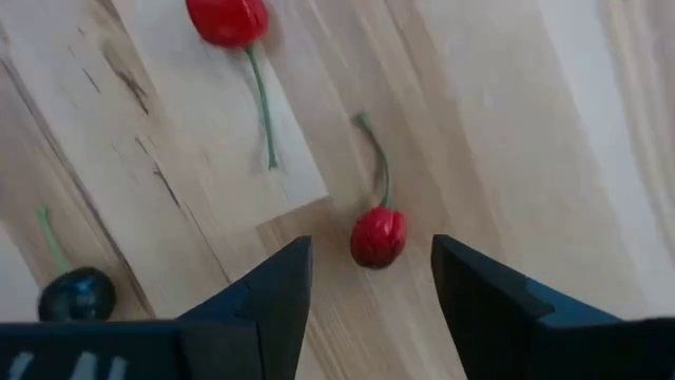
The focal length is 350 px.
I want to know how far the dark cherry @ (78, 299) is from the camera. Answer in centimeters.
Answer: 12.4 centimetres
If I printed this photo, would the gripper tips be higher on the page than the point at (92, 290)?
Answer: yes
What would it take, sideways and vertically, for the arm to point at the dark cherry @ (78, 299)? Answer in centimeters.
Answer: 10.7 centimetres left; 2.4 centimetres down
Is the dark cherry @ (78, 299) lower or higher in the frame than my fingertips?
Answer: lower
